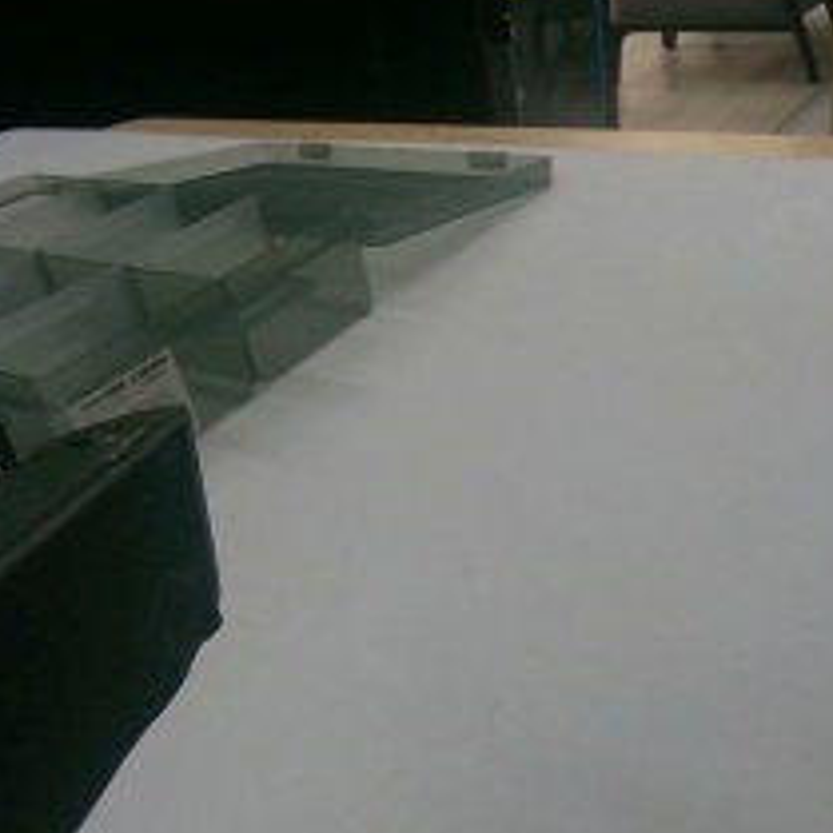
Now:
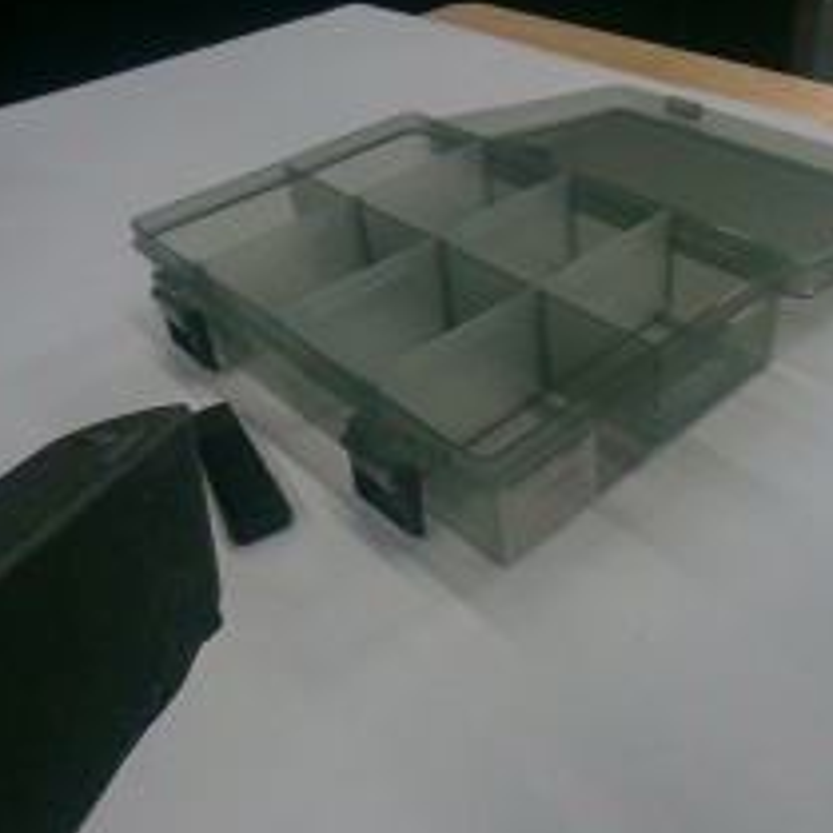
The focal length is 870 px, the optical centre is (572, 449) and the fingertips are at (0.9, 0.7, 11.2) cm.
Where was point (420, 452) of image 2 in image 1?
out of view
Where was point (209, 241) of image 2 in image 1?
out of view
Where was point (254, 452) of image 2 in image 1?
out of view
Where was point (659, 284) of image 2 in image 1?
[256, 256]
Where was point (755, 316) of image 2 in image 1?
[334, 260]
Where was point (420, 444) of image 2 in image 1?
out of view
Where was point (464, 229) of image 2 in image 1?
[67, 243]
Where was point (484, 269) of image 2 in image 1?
[79, 264]
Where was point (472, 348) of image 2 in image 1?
[66, 321]
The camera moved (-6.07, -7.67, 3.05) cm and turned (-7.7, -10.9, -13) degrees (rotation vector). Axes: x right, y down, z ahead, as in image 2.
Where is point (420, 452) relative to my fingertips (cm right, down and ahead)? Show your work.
In image 1: out of view, so can't triangulate
Estimated depth ~ 22.1 cm
Right of the camera = (x - centre x) * depth / focal length = (420 - 572) * 22.1 / 870 = -3.9 cm
Down from the camera = (y - centre y) * depth / focal length = (452 - 449) * 22.1 / 870 = 0.1 cm
Offset = (right, down, depth) - fingertips = (-3.9, 0.1, 22.1) - (0.9, 0.7, 11.2) = (-4.8, -0.6, 10.9) cm
Is that point where the fingertips would close? no
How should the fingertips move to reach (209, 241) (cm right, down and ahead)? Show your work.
In image 1: out of view, so can't triangulate
Estimated depth ~ 32.1 cm
Right of the camera = (x - centre x) * depth / focal length = (209 - 572) * 32.1 / 870 = -13.4 cm
Down from the camera = (y - centre y) * depth / focal length = (241 - 449) * 32.1 / 870 = -7.7 cm
Offset = (right, down, depth) - fingertips = (-13.4, -7.7, 32.1) - (0.9, 0.7, 11.2) = (-14.3, -8.4, 20.9) cm
Is that point where the fingertips would close? no
